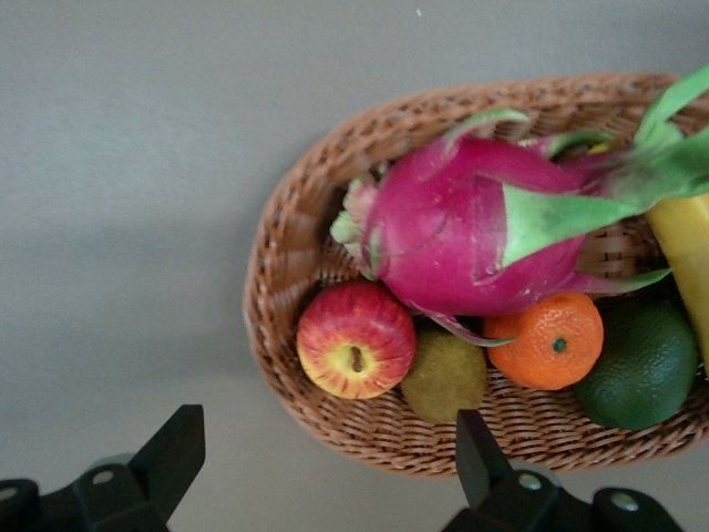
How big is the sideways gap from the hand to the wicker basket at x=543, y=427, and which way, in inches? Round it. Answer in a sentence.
I need to move sideways to line up with the wicker basket at x=543, y=427, and the move is 6 inches to the right.
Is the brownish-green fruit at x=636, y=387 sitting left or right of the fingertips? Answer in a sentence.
Aligning the TCP with the brownish-green fruit at x=636, y=387 requires a shift to the right.
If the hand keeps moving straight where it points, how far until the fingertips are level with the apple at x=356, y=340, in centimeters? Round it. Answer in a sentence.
The approach depth from the fingertips to the apple at x=356, y=340 is about 8 centimeters.
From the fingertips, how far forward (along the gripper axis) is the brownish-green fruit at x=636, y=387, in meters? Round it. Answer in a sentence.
Along where the gripper points, the separation between its tips and the brownish-green fruit at x=636, y=387 is 0.09 meters.
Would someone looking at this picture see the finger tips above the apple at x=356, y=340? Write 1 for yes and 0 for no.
0.
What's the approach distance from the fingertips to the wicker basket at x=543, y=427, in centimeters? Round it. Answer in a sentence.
The remaining forward travel before the fingers are even with the wicker basket at x=543, y=427 is 13 centimeters.
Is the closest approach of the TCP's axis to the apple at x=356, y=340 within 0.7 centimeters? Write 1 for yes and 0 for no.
0
